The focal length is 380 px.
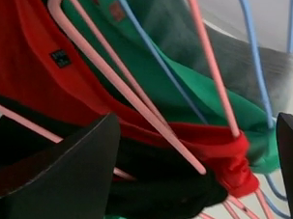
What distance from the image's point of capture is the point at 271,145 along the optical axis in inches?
8.99

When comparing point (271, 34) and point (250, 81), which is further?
point (271, 34)

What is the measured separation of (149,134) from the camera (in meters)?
0.264

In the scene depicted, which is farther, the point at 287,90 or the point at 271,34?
the point at 271,34

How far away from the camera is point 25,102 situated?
34.0 cm

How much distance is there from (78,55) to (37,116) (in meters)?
0.109

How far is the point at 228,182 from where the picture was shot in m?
0.235

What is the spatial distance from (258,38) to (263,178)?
0.951ft

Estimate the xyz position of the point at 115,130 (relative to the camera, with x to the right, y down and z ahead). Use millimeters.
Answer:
(-11, 8, 149)

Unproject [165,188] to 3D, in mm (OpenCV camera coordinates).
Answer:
(11, 46, 228)

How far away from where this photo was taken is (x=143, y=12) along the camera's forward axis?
1.216ft

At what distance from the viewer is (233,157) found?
9.01 inches

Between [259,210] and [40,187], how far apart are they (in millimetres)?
621

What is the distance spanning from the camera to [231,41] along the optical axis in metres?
0.273

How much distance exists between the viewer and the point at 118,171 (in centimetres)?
25.3

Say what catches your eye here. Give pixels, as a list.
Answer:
- pink hanger (131, 87)

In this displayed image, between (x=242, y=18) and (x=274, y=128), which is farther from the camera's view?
(x=242, y=18)

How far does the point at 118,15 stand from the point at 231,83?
0.348 ft
